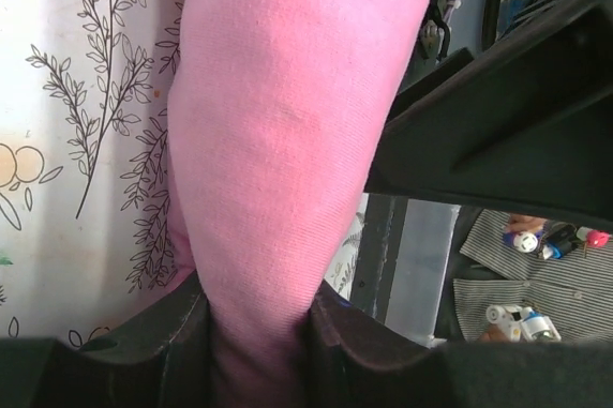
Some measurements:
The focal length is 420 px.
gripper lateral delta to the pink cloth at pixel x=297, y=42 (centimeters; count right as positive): 0.9
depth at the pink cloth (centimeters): 8.8
